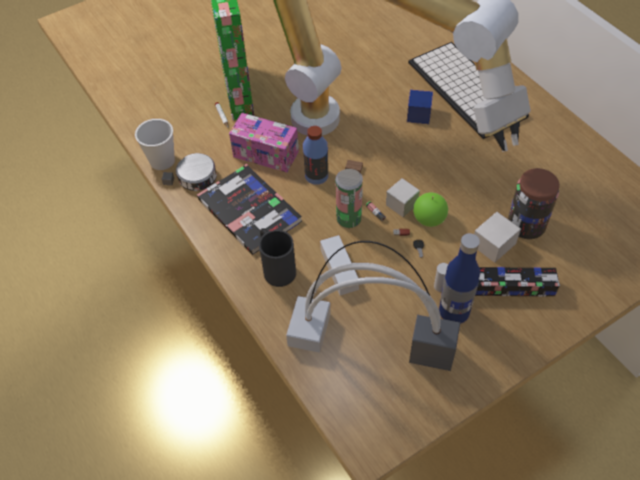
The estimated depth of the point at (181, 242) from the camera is 233 cm.
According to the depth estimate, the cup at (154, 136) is 168 cm from the camera.
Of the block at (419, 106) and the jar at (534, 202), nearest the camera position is the jar.
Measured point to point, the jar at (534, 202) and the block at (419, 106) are 39 cm apart.
